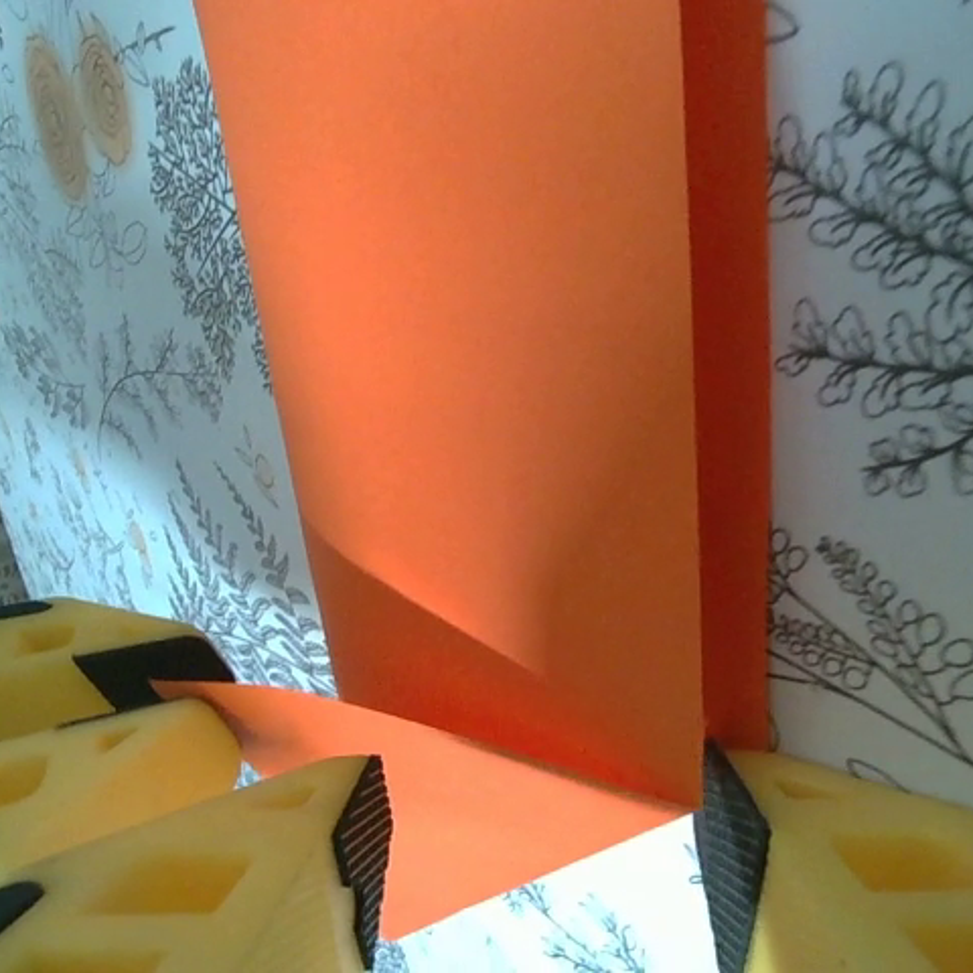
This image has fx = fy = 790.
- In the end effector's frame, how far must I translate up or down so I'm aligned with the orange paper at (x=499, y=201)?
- Up by 2.5 inches.
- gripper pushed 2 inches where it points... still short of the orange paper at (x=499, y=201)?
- No.
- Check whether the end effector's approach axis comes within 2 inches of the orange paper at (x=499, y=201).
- No.
